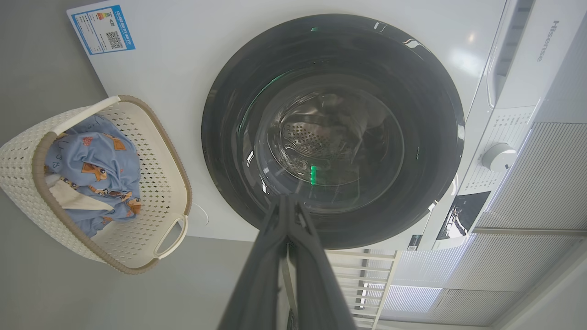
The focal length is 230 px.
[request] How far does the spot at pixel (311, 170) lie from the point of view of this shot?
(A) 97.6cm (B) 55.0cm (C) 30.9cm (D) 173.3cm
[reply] B
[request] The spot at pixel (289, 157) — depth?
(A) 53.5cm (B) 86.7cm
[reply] A
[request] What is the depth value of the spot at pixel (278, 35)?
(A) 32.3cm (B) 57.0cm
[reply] A
